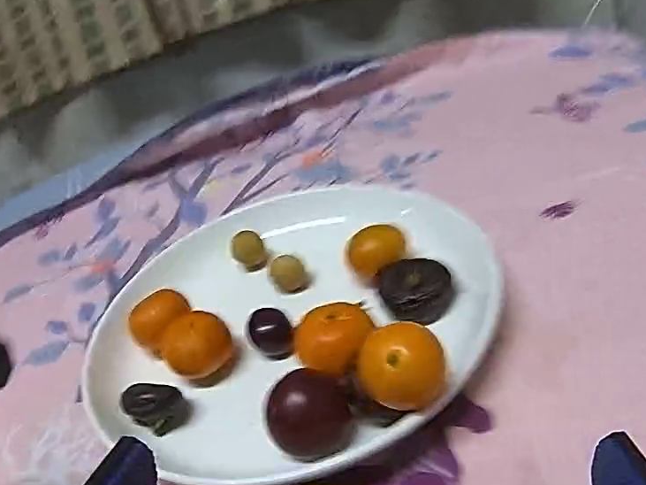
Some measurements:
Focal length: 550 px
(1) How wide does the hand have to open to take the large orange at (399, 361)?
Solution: Maybe 1.5 inches.
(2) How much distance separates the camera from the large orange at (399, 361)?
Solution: It's about 8.6 inches away.
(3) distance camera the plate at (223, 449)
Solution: Close to 10.4 inches.
